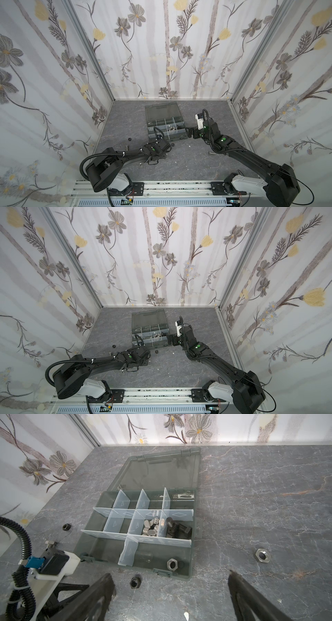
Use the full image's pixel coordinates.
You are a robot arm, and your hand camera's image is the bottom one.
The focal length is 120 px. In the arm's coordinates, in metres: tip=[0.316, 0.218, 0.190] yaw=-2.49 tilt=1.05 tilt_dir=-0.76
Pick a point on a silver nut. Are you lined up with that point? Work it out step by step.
Silver nut: pixel (172, 564)
Spot straight below the gripper: (192, 587)
Error right in the picture ~ -0.039 m
Error up in the picture ~ 0.043 m
Picture right, in the arm's axes = (cos(yaw), sin(yaw)) = (cos(-2.49), sin(-2.49)) = (-0.795, -0.606)
Picture up, in the arm's axes = (-sin(yaw), cos(yaw)) = (0.606, -0.795)
Move = error right * picture right + error up * picture up = -0.039 * (-0.795, -0.606) + 0.043 * (0.606, -0.795) = (0.057, -0.011) m
New position = tip + move = (0.316, 0.218) + (0.057, -0.011) = (0.373, 0.207) m
Length of the move = sqrt(0.057**2 + (-0.011)**2) = 0.058 m
Lined up (within 0.02 m)? 0.058 >= 0.02, so no
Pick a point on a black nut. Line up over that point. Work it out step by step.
Black nut: pixel (135, 582)
Spot straight below the gripper: (192, 587)
Error right in the picture ~ -0.130 m
Error up in the picture ~ 0.011 m
Picture right, in the arm's axes = (cos(yaw), sin(yaw)) = (cos(-2.49), sin(-2.49)) = (-0.795, -0.606)
Picture up, in the arm's axes = (-sin(yaw), cos(yaw)) = (0.606, -0.795)
Move = error right * picture right + error up * picture up = -0.130 * (-0.795, -0.606) + 0.011 * (0.606, -0.795) = (0.110, 0.070) m
New position = tip + move = (0.316, 0.218) + (0.110, 0.070) = (0.426, 0.288) m
Length of the move = sqrt(0.110**2 + 0.070**2) = 0.130 m
Lined up to begin with (within 0.02 m)? 0.130 >= 0.02, so no
